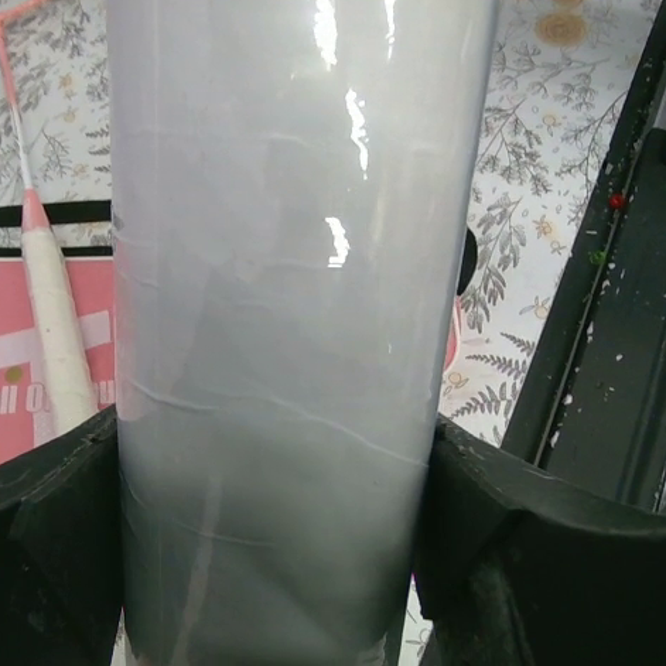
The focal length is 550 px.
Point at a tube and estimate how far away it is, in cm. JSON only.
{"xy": [296, 127], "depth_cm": 7.2}
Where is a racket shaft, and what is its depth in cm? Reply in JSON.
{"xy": [67, 372], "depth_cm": 32.7}
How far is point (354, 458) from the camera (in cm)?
8.6
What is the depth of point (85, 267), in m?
0.382
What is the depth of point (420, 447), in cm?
9.7
